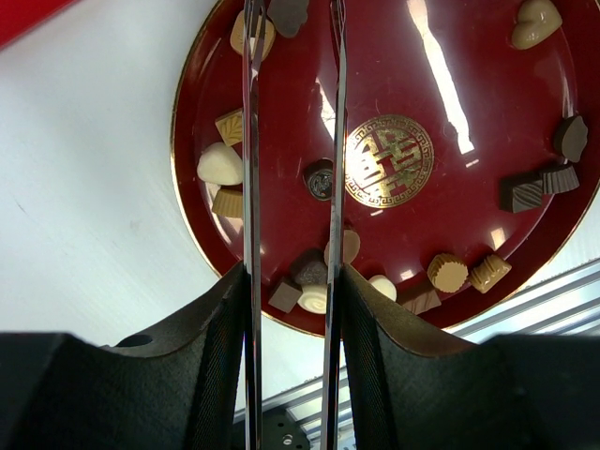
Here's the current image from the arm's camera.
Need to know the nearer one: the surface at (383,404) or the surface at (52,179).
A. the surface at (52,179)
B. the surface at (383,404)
B
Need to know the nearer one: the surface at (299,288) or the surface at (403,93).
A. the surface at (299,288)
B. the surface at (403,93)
B
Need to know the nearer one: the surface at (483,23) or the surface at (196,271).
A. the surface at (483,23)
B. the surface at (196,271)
A
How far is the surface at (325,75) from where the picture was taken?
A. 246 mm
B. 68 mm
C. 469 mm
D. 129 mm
A
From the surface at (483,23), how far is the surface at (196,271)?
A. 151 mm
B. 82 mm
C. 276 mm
C
